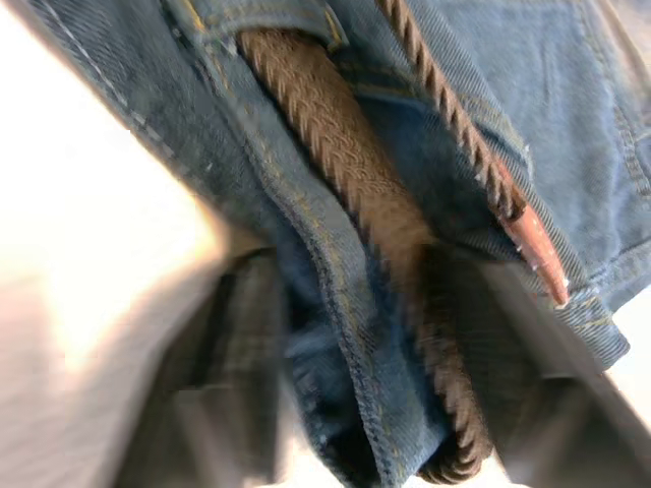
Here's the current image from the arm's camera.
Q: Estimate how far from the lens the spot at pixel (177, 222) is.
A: 0.095 meters.
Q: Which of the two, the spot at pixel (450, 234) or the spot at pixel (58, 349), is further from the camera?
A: I'd go with the spot at pixel (450, 234).
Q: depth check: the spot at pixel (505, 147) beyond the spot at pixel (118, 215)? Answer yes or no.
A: Yes.
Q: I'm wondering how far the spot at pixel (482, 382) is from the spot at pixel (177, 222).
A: About 0.074 meters apart.
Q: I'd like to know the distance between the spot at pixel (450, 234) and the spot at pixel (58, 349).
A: I'd say 0.090 meters.
